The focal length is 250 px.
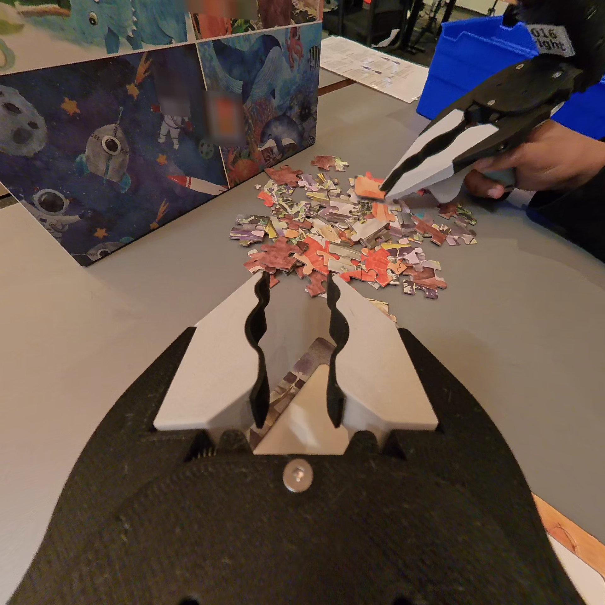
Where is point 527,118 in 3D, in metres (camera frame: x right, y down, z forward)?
(0.184, -0.150, 0.208)

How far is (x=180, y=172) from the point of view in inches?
8.63

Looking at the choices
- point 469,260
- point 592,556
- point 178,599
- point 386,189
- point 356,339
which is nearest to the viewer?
point 178,599

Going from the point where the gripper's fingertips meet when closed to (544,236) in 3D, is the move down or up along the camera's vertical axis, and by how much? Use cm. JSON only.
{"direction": "up", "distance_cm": 6.1}

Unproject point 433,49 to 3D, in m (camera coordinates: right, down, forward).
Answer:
(1.550, -2.994, 3.005)

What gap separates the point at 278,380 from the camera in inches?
6.73

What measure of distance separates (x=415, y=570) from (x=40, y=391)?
0.21 meters

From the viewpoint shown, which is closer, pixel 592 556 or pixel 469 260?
pixel 592 556

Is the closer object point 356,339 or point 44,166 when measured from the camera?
point 356,339

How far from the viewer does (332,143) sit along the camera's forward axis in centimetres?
34.6

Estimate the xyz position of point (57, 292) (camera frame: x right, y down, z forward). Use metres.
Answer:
(-0.179, -0.007, 0.185)

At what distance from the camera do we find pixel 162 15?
0.527 ft

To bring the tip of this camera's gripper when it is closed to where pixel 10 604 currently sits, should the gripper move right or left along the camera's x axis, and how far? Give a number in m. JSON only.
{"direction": "left", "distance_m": 0.046}

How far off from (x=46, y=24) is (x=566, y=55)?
35.1 cm

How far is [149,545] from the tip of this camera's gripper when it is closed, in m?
0.13

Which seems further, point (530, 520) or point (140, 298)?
point (140, 298)

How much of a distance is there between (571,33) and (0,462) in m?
0.45

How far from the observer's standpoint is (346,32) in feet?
5.56

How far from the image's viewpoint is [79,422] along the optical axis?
14.5cm

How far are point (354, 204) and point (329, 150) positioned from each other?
0.12 metres

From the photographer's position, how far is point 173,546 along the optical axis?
41 millimetres

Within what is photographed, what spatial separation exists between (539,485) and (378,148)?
15.09 inches

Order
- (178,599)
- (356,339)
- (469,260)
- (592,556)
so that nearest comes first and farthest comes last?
1. (178,599)
2. (356,339)
3. (592,556)
4. (469,260)

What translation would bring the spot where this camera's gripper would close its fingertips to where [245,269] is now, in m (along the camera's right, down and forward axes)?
(-0.049, -0.013, 0.065)

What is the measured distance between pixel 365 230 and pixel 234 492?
0.791ft

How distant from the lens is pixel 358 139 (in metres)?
0.36

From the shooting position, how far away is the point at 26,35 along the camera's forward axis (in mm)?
125
